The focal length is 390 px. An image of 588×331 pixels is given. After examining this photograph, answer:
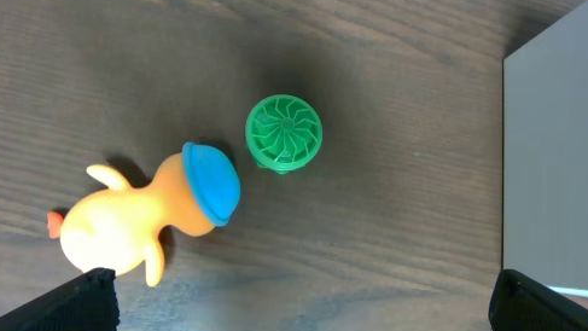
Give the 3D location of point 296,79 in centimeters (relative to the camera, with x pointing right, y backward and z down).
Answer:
(0.2, -29.8, -6.6)

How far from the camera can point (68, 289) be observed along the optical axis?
8.2 cm

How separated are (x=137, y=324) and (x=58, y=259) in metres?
0.064

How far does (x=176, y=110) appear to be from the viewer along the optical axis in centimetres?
27.8

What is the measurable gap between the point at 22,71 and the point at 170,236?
6.05 inches

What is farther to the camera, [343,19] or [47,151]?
[343,19]

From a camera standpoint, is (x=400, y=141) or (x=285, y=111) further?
(x=400, y=141)

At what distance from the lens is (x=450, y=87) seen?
1.043 feet

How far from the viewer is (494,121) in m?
0.318

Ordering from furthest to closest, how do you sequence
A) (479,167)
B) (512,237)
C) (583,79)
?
(479,167) → (512,237) → (583,79)

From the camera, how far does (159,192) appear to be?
23.1 cm

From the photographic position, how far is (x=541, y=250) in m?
0.253

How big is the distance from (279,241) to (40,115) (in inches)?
7.19

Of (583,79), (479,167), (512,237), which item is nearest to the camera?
(583,79)

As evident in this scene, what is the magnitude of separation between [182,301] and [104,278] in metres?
0.173

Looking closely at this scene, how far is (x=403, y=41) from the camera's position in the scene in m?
0.320

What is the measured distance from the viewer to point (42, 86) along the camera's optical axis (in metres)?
0.268

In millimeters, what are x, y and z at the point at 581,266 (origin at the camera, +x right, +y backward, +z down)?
(162, -219, 57)

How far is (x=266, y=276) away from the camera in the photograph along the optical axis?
0.264 meters

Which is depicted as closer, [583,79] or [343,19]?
[583,79]

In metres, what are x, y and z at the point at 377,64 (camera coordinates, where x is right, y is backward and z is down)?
(0.067, -0.312, -0.081)

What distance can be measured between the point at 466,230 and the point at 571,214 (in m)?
0.074

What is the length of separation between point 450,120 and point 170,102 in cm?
21.6
